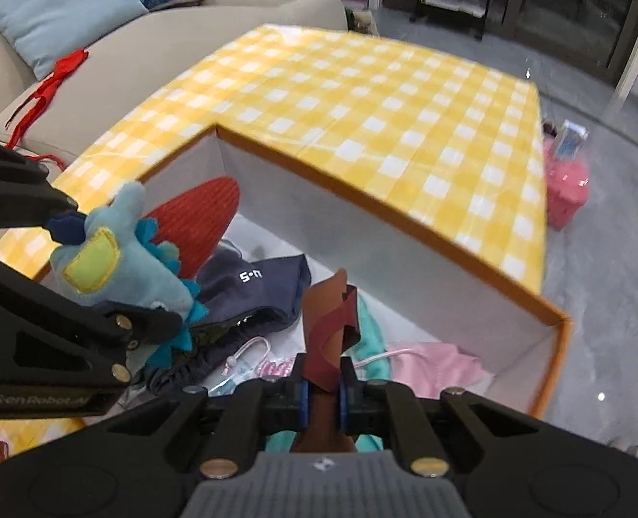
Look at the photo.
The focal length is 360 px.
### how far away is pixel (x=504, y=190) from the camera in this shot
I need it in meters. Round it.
0.36 meters

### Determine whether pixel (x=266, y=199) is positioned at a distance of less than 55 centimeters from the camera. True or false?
True

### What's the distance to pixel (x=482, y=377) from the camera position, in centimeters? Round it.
24 centimeters

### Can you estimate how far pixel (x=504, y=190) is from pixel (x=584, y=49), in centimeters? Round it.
224 centimeters

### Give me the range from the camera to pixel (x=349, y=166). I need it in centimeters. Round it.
38 centimeters

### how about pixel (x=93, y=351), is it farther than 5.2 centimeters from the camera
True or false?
True

